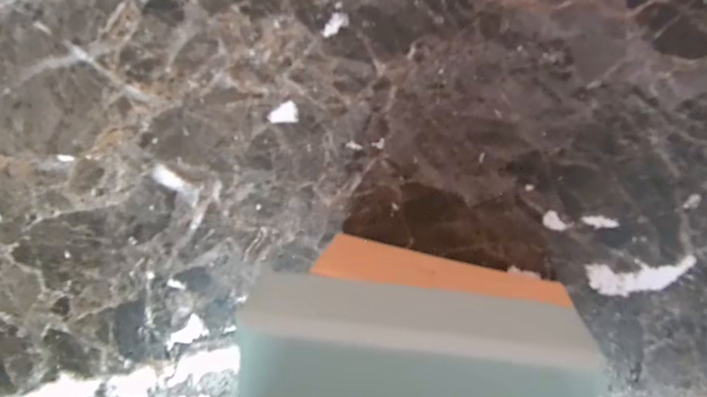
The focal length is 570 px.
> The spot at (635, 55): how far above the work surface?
It's 0.0 cm up.
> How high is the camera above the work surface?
The camera is at 11.8 cm.
